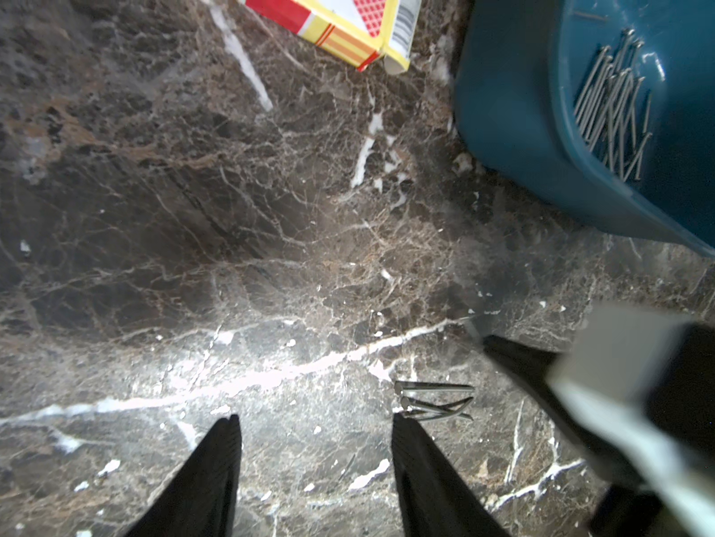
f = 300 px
If the hand keeps moving straight where it points, how far until the fingertips are level with the nails seen at 435,409 (centimeters)?
7.7
how much to nudge the hand left or right for the nails seen at 435,409
(in centimeters) Positive means right.
7.9
